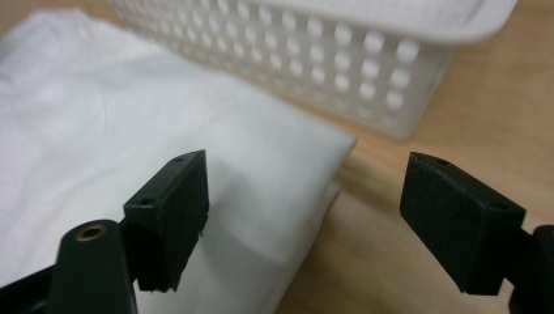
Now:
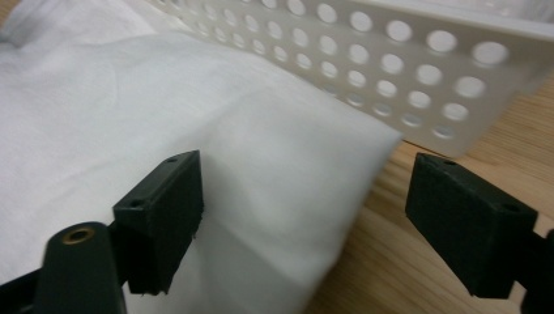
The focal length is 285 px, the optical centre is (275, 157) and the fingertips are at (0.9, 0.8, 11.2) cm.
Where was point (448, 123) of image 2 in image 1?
[392, 110]
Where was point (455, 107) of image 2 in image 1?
[394, 96]
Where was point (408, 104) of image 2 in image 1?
[359, 96]
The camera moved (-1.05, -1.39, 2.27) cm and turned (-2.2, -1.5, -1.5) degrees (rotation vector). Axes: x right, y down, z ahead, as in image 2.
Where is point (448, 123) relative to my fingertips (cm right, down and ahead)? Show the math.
Same point in image 1: (392, 110)
Lens distortion: small
Without the rotation = (392, 110) rotated by (2.2, 1.5, 1.5) degrees = (403, 101)
Disparity in x = 403 − 448 = -45 px
Pixels from centre = 403 − 275 = 128 px
Depth = (focal length × move right − pixels from centre × move ahead) / disparity = (285 × (-1.05) − 128 × 2.27) / (-45) = (-299.25 − 290.56) / (-45) = -589.81 / (-45) = 13.1 cm
Right of the camera = (x − centre x) × depth / focal length = (448 − 275) × 13.1 / 285 = 8.0 cm
Down from the camera = (y − centre y) × depth / focal length = (123 − 157) × 13.1 / 285 = -1.6 cm
Offset = (right, down, depth) − fingertips = (8.0, -1.6, 13.1) − (0.9, 0.8, 11.2) = (7.1, -2.4, 1.9) cm
Between the fingers? no
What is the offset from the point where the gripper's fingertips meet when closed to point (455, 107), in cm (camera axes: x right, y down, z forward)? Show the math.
Same point in image 1: (394, 96)
Lens distortion: small
Without the rotation = (394, 96) rotated by (2.2, 1.5, 1.5) degrees = (406, 87)
Disparity in x = 406 − 455 = -49 px
Pixels from centre = 406 − 275 = 131 px
Depth = (focal length × move right − pixels from centre × move ahead) / disparity = (285 × (-1.05) − 131 × 2.27) / (-49) = (-299.25 − 297.37) / (-49) = -596.62 / (-49) = 12.2 cm
Right of the camera = (x − centre x) × depth / focal length = (455 − 275) × 12.2 / 285 = 7.7 cm
Down from the camera = (y − centre y) × depth / focal length = (107 − 157) × 12.2 / 285 = -2.1 cm
Offset = (right, down, depth) − fingertips = (7.7, -2.1, 12.2) − (0.9, 0.8, 11.2) = (6.8, -2.9, 1.0) cm
Between the fingers? no
